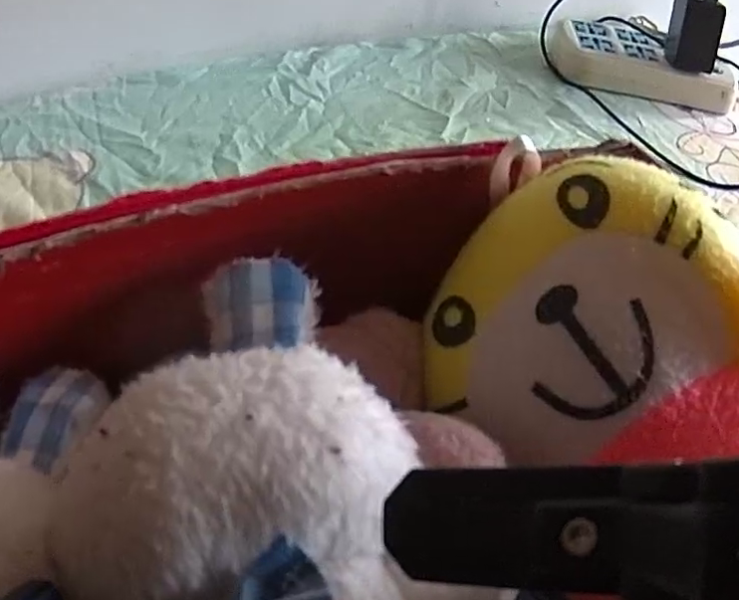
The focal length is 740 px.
Give me the difference in range between the spot at (218, 236) and the spot at (296, 363), the first being farther. Roughly is fine.
Answer:
8 centimetres
Is the spot at (463, 456) farther from the camera than the spot at (666, 174), or is it the other way around?
Answer:
The spot at (666, 174)
Estimate how far from the lens the spot at (355, 551) is. Roughly is fine.
Answer:
13 centimetres
Where along the depth axis is the spot at (474, 288), counting from the camera? Roughly is fine.
Answer:
22 centimetres
How far from the camera would you say the spot at (246, 216) is? Roughly is fine.
Answer:
22 centimetres
What's the distance between the spot at (296, 363) and the spot at (355, 551)? Roughly is fine.
Answer:
4 centimetres
How far from the spot at (218, 236) is the spot at (246, 216)? Roughly is fine.
Answer:
1 centimetre
